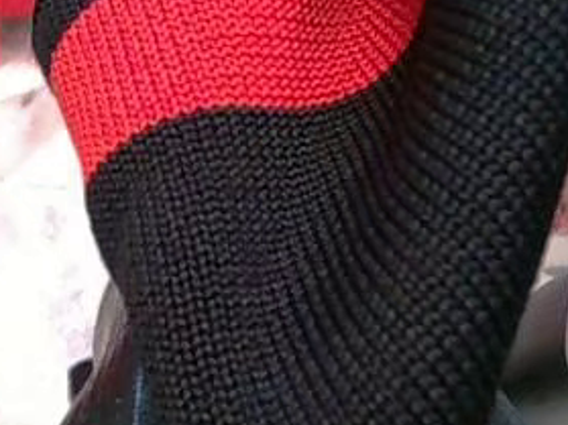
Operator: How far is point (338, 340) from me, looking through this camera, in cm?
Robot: About 5.8cm
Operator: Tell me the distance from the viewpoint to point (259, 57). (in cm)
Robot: About 7.0cm
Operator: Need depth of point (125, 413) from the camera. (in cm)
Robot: About 6.1cm
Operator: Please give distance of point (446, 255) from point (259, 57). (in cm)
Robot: About 2.4cm
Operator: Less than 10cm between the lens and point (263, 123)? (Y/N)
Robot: Y
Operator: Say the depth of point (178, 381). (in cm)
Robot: About 5.9cm
